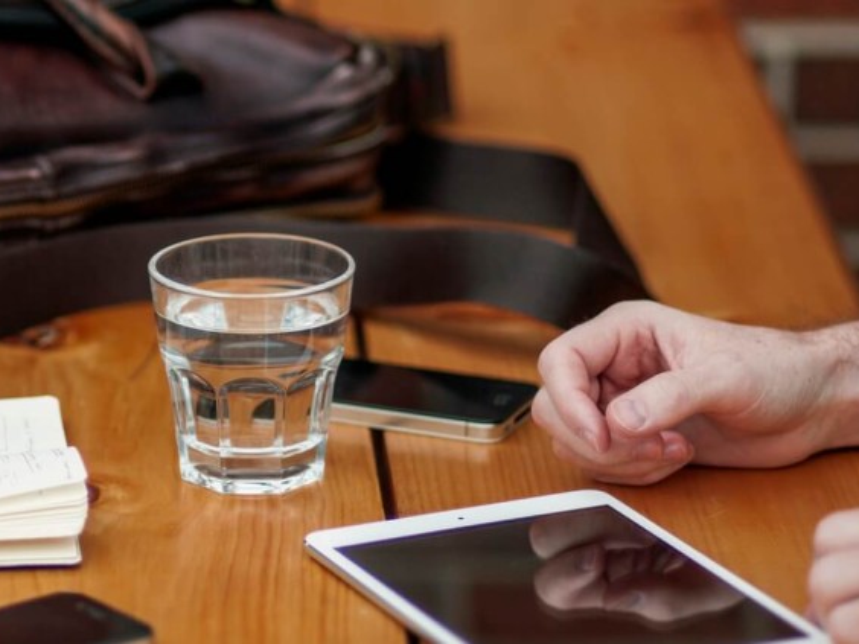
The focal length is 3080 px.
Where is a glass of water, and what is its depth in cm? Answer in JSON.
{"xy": [250, 355], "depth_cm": 112.3}
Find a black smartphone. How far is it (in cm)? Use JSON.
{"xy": [430, 401], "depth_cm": 121.5}
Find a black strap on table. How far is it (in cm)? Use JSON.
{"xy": [373, 245], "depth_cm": 136.7}
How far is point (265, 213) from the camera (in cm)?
140.4
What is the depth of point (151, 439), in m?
1.195
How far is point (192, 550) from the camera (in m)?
1.085
